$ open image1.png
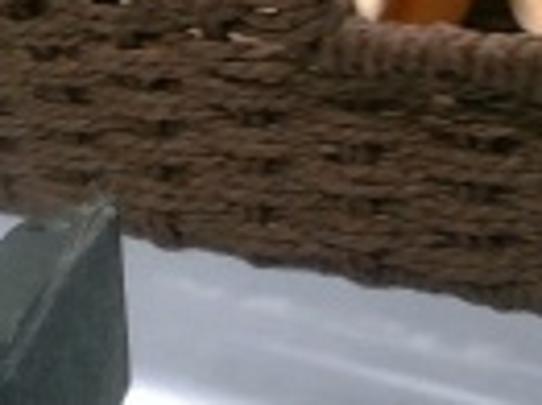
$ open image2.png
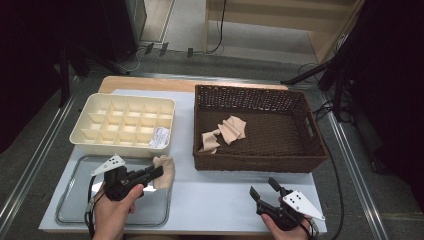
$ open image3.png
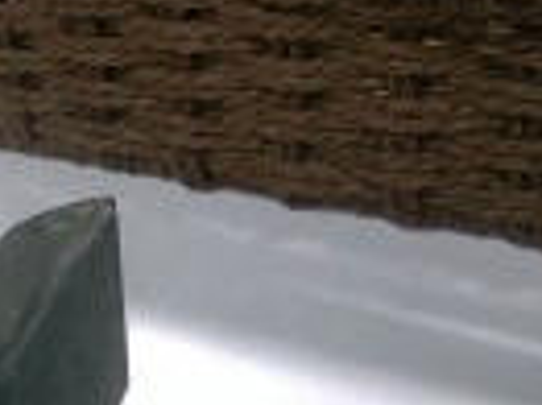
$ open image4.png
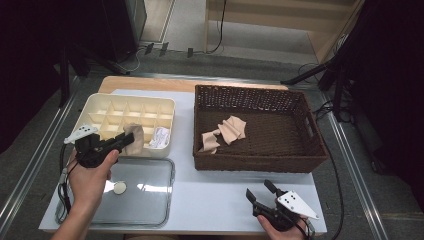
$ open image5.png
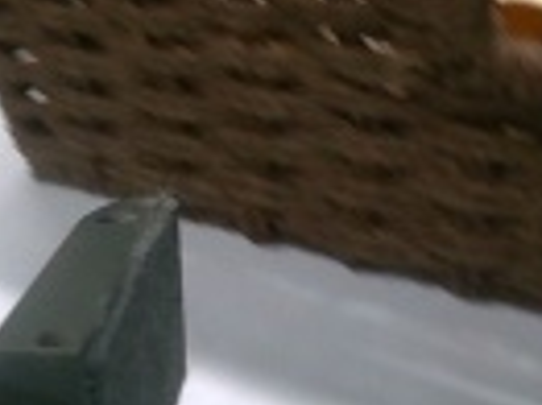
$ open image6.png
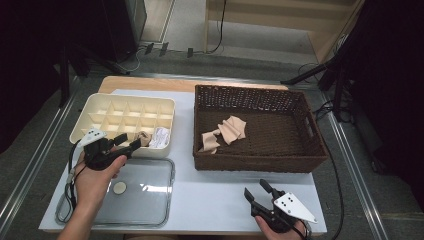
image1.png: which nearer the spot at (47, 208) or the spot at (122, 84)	The spot at (122, 84)
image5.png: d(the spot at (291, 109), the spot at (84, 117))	2.6 inches
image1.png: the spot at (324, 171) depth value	7.5 inches
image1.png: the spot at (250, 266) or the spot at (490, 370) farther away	The spot at (250, 266)
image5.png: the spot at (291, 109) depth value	7.9 inches
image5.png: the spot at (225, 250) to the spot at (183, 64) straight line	1.9 inches
